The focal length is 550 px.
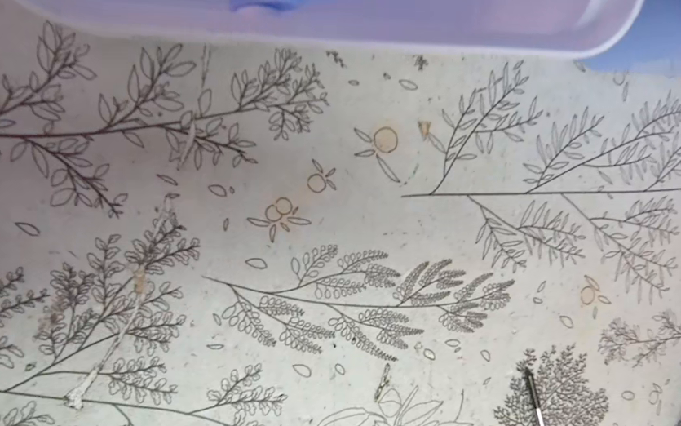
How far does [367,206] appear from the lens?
0.19 m

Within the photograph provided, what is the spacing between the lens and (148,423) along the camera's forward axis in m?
0.17

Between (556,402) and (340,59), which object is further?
(556,402)

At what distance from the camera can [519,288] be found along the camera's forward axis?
0.21 metres

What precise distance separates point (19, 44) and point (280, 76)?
6.7 centimetres

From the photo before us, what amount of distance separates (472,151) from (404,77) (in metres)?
0.04

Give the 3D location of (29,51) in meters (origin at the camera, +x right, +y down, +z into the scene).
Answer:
(-0.080, -0.038, 0.156)

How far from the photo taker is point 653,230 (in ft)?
0.75

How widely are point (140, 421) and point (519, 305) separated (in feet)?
0.46

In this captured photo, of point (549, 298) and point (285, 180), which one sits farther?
point (549, 298)

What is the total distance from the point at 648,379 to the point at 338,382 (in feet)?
0.49

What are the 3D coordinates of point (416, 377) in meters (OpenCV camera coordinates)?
(0.028, 0.058, 0.195)

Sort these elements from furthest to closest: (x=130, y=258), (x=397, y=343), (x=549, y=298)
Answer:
(x=549, y=298) → (x=397, y=343) → (x=130, y=258)

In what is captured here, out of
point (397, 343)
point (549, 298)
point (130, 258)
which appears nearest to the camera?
point (130, 258)

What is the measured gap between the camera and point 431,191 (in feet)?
0.64

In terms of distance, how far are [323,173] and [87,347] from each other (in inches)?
3.32

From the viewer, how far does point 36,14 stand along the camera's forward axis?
0.16 m

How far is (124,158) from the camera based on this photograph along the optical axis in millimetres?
164

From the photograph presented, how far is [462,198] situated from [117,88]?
114mm

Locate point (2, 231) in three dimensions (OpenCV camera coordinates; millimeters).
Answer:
(-89, 6, 155)

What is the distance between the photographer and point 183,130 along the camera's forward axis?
6.61 inches

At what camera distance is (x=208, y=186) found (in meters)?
0.17
